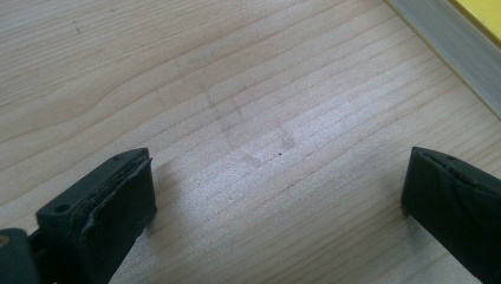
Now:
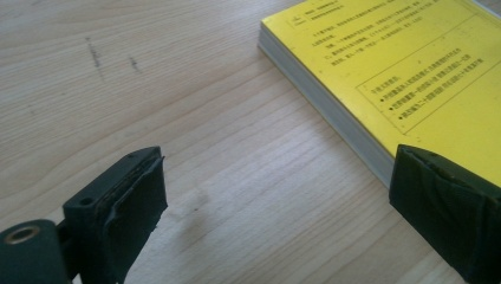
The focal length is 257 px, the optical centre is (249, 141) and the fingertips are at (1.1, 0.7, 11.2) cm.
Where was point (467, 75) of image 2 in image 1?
out of view
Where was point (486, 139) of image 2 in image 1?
out of view
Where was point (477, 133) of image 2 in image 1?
out of view
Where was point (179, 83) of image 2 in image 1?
[251, 3]
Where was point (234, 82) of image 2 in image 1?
[320, 5]
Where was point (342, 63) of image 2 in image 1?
out of view
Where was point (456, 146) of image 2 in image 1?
out of view
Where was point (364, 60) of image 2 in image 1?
out of view
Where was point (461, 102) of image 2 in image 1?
out of view
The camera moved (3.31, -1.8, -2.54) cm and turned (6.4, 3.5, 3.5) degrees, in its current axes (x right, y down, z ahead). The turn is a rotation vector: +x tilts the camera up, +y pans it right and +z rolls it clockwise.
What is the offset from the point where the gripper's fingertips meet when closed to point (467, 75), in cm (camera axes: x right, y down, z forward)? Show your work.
In image 1: out of view, so can't triangulate
Estimated depth ≈ 14.5 cm
Right of the camera = (x - centre x) · depth / focal length = (467 - 249) · 14.5 / 257 = 12.3 cm
Down from the camera = (y - centre y) · depth / focal length = (75 - 141) · 14.5 / 257 = -3.7 cm
From the fingertips = (right, down, depth) - fingertips = (12.3, -3.7, 14.5) - (1.1, 0.7, 11.2) = (11.2, -4.4, 3.3) cm
Would the fingertips close on that exact spot? no
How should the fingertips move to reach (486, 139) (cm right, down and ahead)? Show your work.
In image 1: out of view, so can't triangulate
Estimated depth ≈ 12.8 cm
Right of the camera = (x - centre x) · depth / focal length = (486 - 249) · 12.8 / 257 = 11.8 cm
Down from the camera = (y - centre y) · depth / focal length = (139 - 141) · 12.8 / 257 = -0.1 cm
From the fingertips = (right, down, depth) - fingertips = (11.8, -0.1, 12.8) - (1.1, 0.7, 11.2) = (10.7, -0.8, 1.6) cm
Would the fingertips close on that exact spot? no
